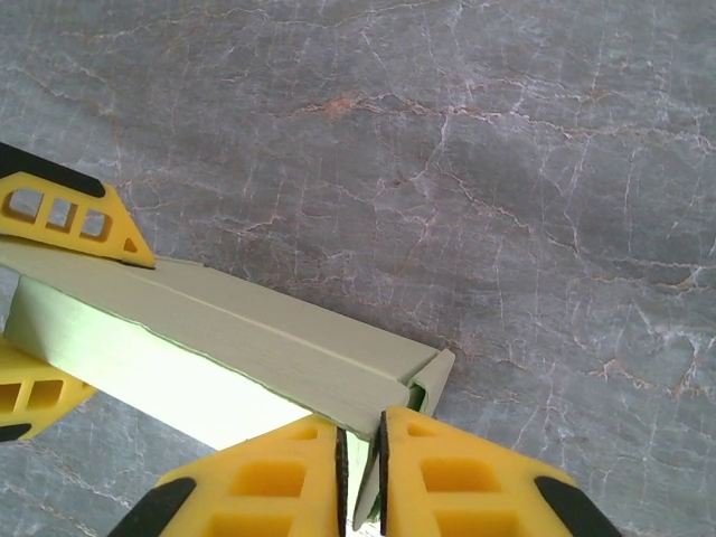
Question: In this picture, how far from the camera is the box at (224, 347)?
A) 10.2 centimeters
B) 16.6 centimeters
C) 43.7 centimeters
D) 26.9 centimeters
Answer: A) 10.2 centimeters

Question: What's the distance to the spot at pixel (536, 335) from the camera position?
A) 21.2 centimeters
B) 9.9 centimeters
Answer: A) 21.2 centimeters

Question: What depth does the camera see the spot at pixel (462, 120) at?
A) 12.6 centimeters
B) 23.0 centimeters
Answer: B) 23.0 centimeters

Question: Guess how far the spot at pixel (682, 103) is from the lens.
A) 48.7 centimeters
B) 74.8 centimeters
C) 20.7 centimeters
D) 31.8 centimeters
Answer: C) 20.7 centimeters

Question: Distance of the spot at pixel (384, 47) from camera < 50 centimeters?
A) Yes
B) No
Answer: A) Yes

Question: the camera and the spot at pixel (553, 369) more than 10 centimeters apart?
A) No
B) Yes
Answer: B) Yes

